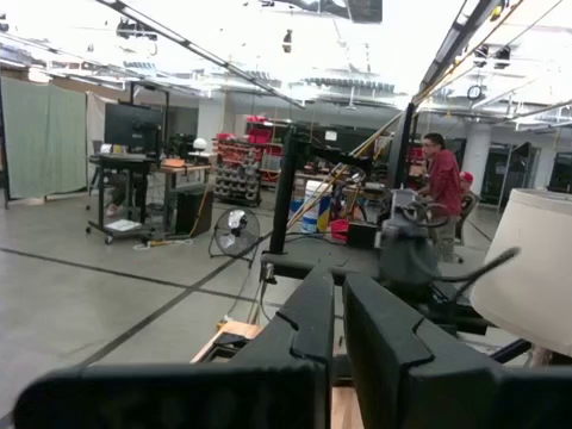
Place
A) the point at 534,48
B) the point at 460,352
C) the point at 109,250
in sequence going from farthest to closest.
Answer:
the point at 534,48 → the point at 109,250 → the point at 460,352

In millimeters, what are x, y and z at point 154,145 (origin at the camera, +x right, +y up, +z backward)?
(-1222, 638, -3672)

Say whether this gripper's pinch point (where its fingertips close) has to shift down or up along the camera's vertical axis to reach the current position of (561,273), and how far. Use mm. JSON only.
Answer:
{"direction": "down", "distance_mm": 58}

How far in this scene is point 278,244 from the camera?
1.253 meters

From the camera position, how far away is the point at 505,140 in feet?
14.372

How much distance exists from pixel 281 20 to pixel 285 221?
13.193ft

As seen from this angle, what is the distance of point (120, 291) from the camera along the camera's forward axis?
2726 millimetres

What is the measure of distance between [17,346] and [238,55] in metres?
3.874

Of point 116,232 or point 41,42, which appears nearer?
point 116,232

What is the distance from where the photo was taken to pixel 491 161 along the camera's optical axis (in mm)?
4467

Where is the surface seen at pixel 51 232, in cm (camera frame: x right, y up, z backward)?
(-217.2, -17.3, -368.6)

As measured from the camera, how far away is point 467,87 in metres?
4.391

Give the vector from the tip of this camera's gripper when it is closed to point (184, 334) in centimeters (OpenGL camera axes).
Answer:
(-61.4, -68.7, -219.2)

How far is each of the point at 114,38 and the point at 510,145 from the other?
196.04 inches

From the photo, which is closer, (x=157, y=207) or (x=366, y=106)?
(x=157, y=207)

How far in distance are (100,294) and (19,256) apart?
3.192ft

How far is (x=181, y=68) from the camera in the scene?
16.230 ft

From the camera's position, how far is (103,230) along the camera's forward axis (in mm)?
3654

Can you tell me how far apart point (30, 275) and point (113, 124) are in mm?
1507

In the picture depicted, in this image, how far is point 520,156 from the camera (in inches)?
171.65

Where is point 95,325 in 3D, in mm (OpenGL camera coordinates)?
(-1103, -649, -2289)

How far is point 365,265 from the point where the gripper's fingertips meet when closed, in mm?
1125

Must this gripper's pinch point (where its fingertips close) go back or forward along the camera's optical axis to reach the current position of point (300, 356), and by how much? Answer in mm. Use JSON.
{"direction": "back", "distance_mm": 49}

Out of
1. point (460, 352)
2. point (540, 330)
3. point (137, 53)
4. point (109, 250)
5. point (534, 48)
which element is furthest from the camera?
point (137, 53)

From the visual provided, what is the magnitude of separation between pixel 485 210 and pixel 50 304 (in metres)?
4.480

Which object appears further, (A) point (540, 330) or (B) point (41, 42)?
(B) point (41, 42)

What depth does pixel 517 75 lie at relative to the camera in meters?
4.149
